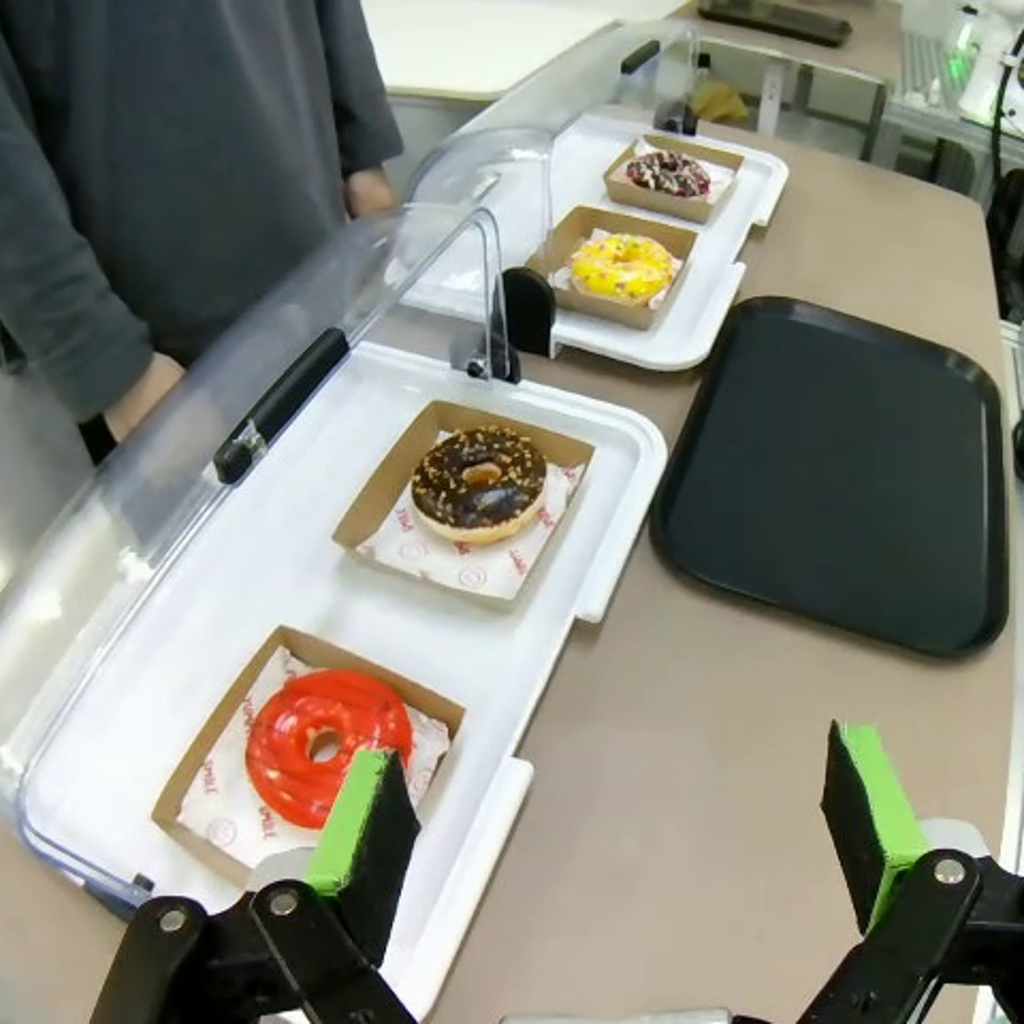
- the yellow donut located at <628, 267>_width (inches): 3.7
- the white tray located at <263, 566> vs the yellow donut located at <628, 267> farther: yellow donut
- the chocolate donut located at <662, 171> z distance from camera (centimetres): 79.1
